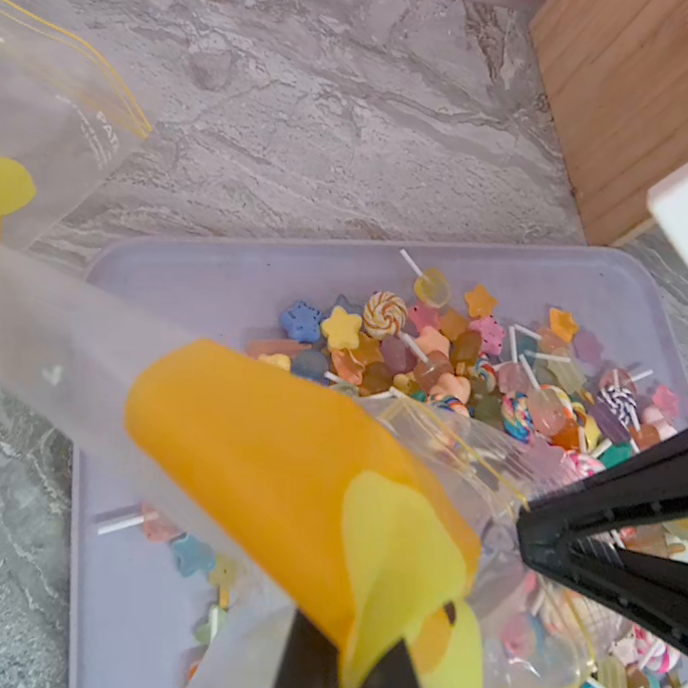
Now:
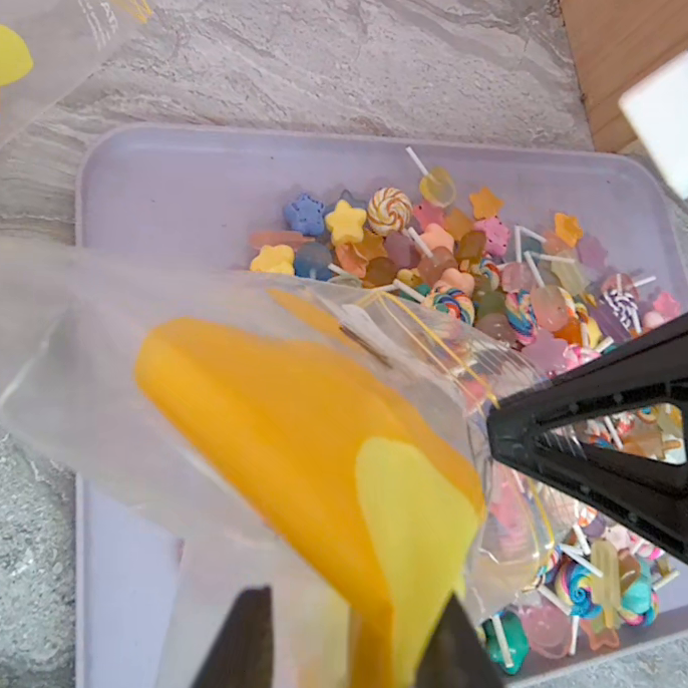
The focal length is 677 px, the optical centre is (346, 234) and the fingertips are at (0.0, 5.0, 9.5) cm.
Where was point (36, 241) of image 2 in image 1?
[35, 359]
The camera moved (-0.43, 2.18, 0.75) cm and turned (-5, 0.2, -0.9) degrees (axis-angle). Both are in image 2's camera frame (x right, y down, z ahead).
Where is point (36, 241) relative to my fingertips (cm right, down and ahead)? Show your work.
Match in image 1: (35, 359)
Lens distortion: small, but non-square pixels can throw off triangulation
Depth by eye ≈ 31.6 cm
Right of the camera = (x - centre x) × depth / focal length = (36 - 346) × 31.6 / 677 = -14.5 cm
Down from the camera = (y - centre y) × depth / focal length = (241 - 234) × 31.6 / 677 = 0.3 cm
Offset = (right, down, depth) - fingertips = (-14.5, 0.3, 31.6) - (0.0, 5.0, 9.5) = (-14.5, -4.7, 22.1) cm
Between the fingers? no
